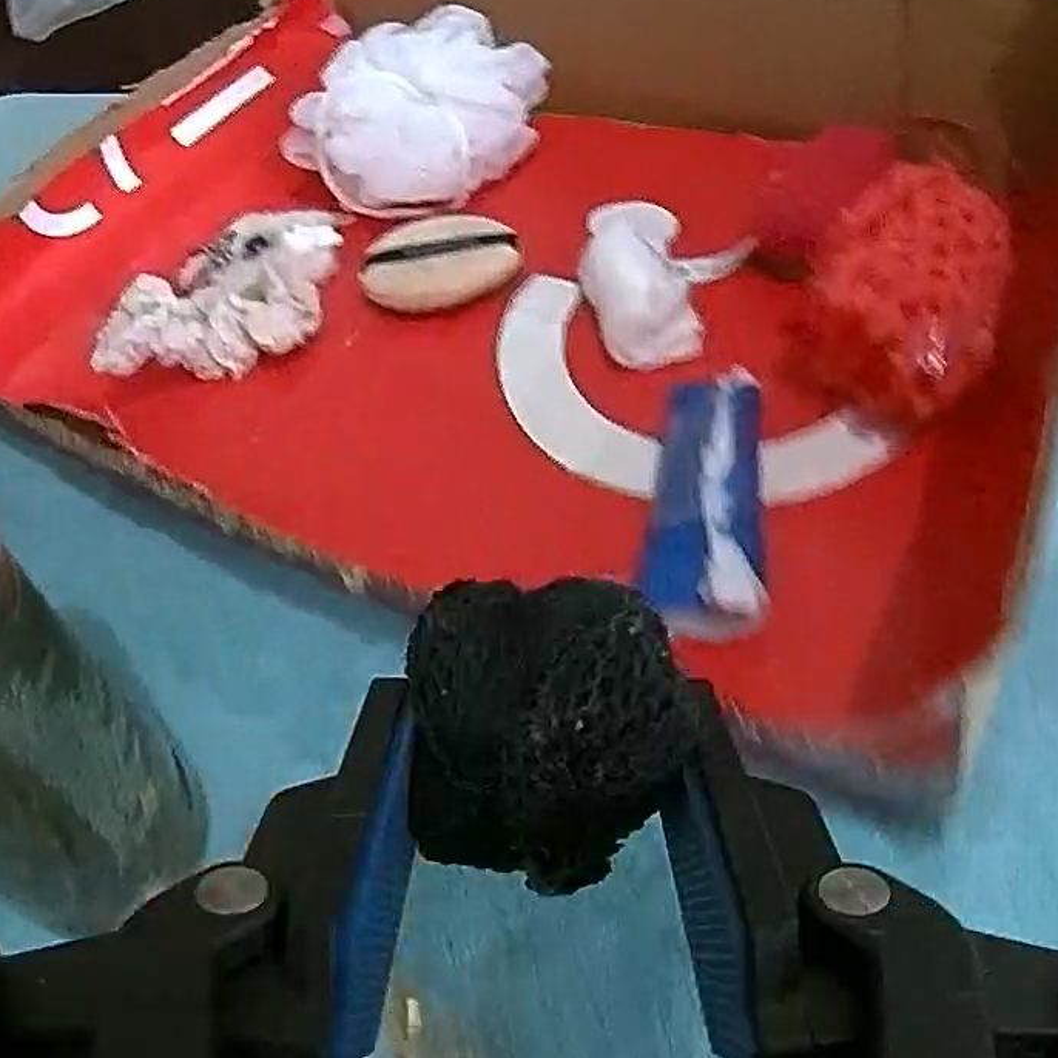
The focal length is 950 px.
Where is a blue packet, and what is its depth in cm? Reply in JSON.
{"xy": [705, 492], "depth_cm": 22.3}
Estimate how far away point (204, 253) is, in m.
0.353
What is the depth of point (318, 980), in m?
0.070
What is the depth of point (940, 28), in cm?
29.3
